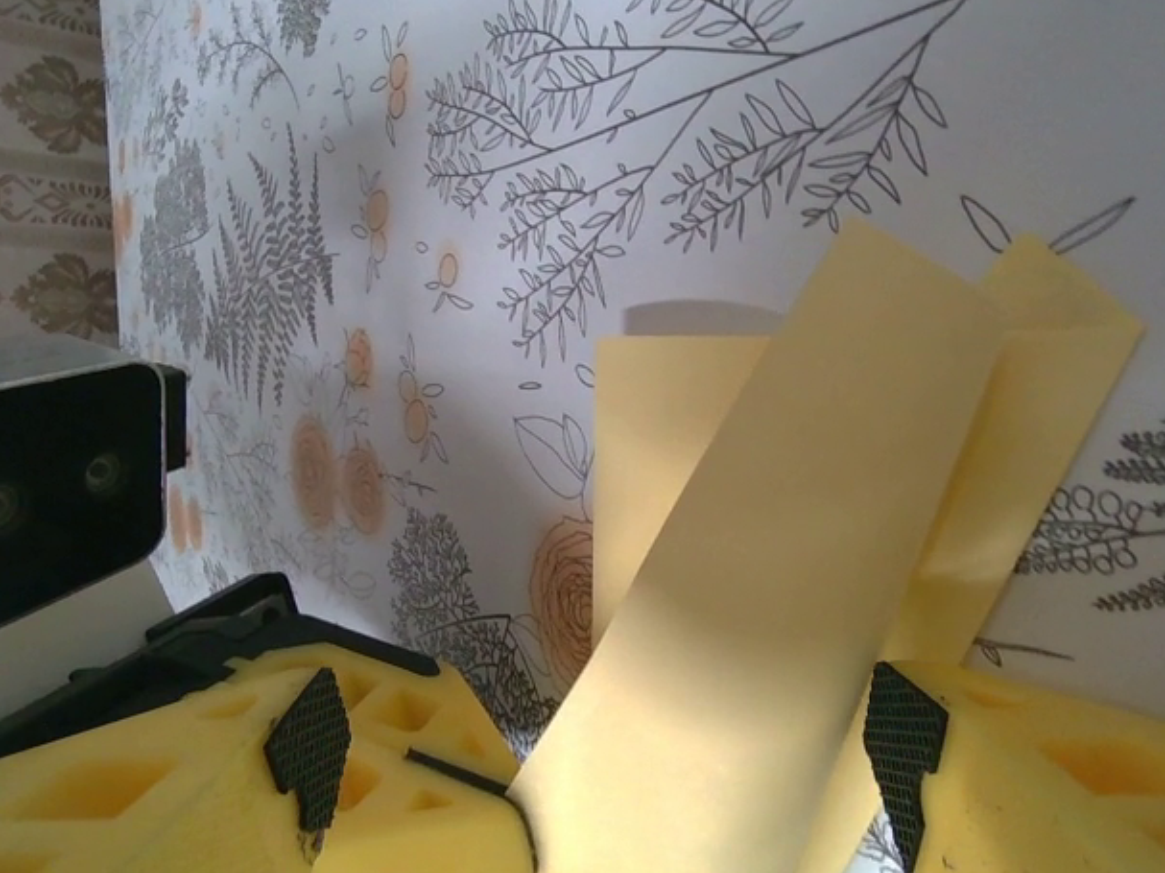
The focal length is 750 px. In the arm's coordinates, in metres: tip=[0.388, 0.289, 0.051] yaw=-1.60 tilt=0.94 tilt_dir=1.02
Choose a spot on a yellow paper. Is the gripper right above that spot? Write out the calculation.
Yellow paper: pixel (684, 758)
Spot straight below the gripper: (669, 677)
Error right in the image ≈ 0.000 m
Error up in the image ≈ -0.012 m
Image right, in the arm's axes = (cos(yaw), sin(yaw)) = (cos(-1.60), sin(-1.60)) = (-0.029, -1.000)
Image up, in the arm's axes = (-sin(yaw), cos(yaw)) = (1.000, -0.029)
Move = error right × image right + error up × image up = 0.000 × (-0.029, -1.000) + (-0.012) × (1.000, -0.029) = (-0.012, 0.000) m
Goal = tip + move = (0.388, 0.289) + (-0.012, 0.000) = (0.376, 0.289) m
Length of the move = √((-0.012)² + 0.000²) = 0.012 m
Lined up (within 0.02 m)? 0.012 < 0.02, so yes
